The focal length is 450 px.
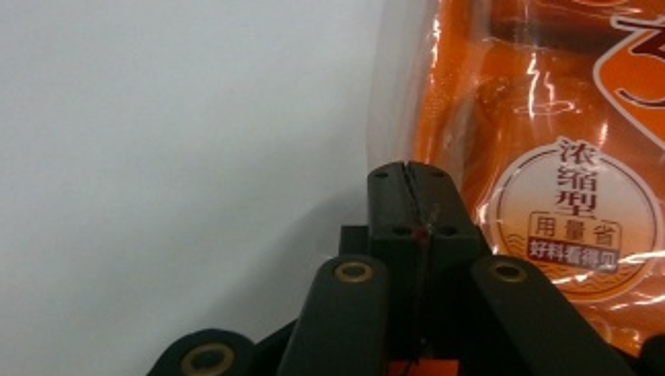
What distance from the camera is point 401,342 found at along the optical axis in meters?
0.07

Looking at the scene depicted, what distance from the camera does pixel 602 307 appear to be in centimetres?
8.7

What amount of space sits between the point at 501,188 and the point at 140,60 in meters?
0.11

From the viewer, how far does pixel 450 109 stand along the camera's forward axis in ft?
0.35

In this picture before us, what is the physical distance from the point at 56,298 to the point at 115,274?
0.01 meters

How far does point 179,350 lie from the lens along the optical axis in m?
0.06

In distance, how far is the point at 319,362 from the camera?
0.167 ft

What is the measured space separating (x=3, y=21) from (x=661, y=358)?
187 mm

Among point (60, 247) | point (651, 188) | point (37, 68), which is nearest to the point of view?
point (651, 188)

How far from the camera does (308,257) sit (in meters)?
0.12

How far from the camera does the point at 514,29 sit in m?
0.12

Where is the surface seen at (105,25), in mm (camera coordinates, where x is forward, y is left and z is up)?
(144, 71, 51)

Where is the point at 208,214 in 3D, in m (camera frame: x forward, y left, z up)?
(0.120, 0.032, -0.007)

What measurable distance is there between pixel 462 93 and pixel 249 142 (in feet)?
0.20

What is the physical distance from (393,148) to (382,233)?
0.05 metres

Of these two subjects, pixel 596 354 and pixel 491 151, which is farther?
pixel 491 151

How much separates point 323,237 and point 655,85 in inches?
3.53

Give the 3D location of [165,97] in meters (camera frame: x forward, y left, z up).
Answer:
(0.134, 0.049, 0.026)

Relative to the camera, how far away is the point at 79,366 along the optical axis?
4.26 inches

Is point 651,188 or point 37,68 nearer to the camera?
point 651,188

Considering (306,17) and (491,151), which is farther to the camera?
(306,17)

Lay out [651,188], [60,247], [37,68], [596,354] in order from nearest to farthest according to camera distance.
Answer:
[596,354] → [651,188] → [60,247] → [37,68]

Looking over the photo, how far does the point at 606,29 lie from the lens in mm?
110
